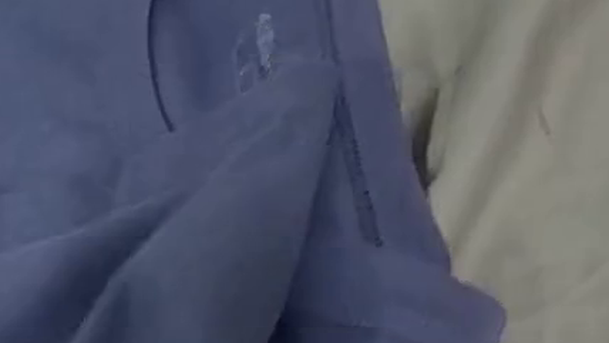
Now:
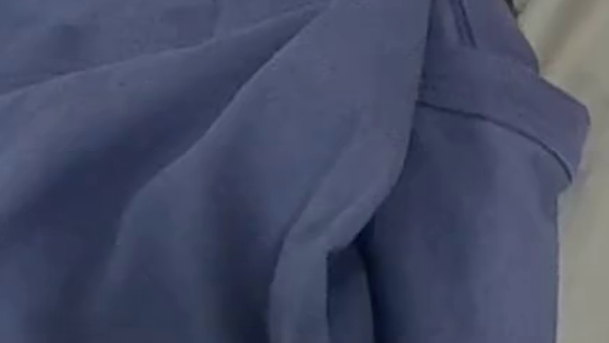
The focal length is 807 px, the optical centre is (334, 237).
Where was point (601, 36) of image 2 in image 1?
[528, 189]
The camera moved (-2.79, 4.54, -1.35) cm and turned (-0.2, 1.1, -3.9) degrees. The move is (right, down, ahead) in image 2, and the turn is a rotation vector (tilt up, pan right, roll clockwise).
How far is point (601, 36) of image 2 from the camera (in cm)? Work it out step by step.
In image 1: (528, 189)
Lens distortion: too large to triangulate
Depth ≈ 20.0 cm
